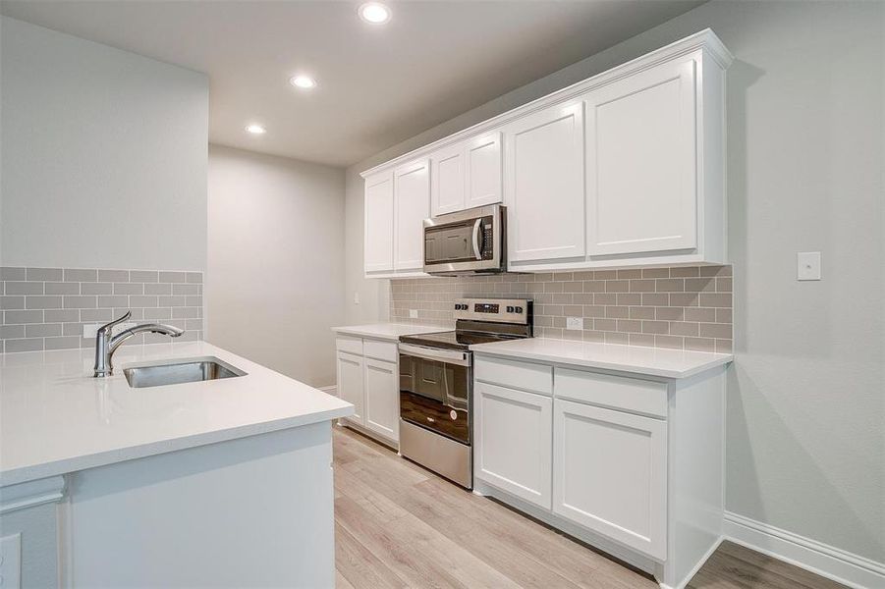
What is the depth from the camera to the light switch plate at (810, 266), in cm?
192.2
